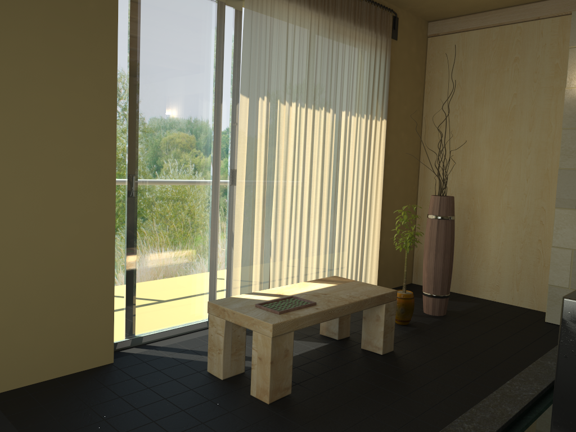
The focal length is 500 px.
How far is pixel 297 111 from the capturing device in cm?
369

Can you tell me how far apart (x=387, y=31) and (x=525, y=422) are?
334cm

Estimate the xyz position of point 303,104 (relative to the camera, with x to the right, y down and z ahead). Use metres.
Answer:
(0.12, -0.78, 3.73)

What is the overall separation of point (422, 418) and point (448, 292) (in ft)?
6.13

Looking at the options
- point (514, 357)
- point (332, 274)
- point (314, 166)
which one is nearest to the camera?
point (514, 357)

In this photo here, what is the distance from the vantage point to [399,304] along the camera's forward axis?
3740 millimetres

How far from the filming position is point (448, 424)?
2.31 metres

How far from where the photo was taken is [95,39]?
103 inches

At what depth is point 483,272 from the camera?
4.68 meters

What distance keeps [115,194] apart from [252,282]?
1194 millimetres

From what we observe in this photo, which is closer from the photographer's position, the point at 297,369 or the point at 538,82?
the point at 297,369

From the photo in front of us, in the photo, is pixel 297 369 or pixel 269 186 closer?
pixel 297 369

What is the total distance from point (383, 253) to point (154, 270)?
2.38 metres

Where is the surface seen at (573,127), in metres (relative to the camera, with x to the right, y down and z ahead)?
(2.19, -0.62, 3.82)

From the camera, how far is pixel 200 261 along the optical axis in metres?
3.44

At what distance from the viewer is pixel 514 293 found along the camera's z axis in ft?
14.7

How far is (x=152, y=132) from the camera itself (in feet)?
10.1

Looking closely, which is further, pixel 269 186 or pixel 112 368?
pixel 269 186

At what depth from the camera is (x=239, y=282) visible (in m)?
3.44

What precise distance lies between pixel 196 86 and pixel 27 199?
132 centimetres

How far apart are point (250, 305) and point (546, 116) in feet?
10.3

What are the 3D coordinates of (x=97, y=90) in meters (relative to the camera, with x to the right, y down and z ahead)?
(-1.01, -0.62, 2.65)

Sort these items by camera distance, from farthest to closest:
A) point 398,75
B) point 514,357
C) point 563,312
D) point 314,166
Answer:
1. point 398,75
2. point 314,166
3. point 514,357
4. point 563,312
